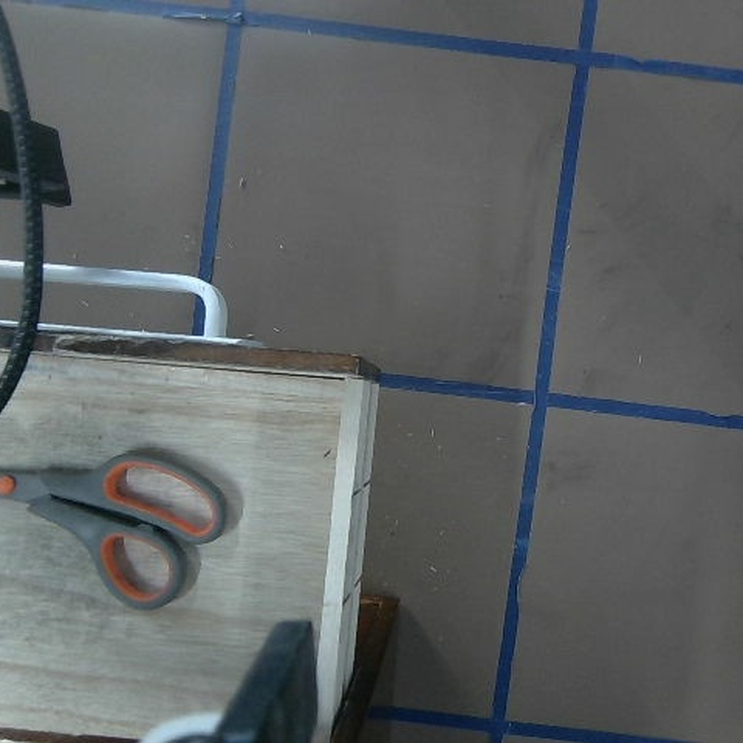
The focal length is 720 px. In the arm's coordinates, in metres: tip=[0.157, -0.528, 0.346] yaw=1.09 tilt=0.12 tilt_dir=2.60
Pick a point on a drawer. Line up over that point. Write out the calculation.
Drawer: pixel (349, 463)
Where the gripper would land: (493, 465)
Offset right in the picture: about -0.072 m
Offset up in the picture: about 0.020 m
Picture right, in the arm's axes = (cos(yaw), sin(yaw)) = (cos(1.09), sin(1.09)) = (0.462, 0.887)
Picture up, in the arm's axes = (-sin(yaw), cos(yaw)) = (-0.887, 0.462)
Move = offset right * picture right + offset up * picture up = -0.072 * (0.462, 0.887) + 0.020 * (-0.887, 0.462) = (-0.051, -0.055) m
Target = tip + move = (0.157, -0.528) + (-0.051, -0.055) = (0.106, -0.583) m
Distance to move = sqrt((-0.051)^2 + (-0.055)^2) = 0.075 m
Lined up before moving (within 0.02 m)? 0.075 >= 0.02, so no
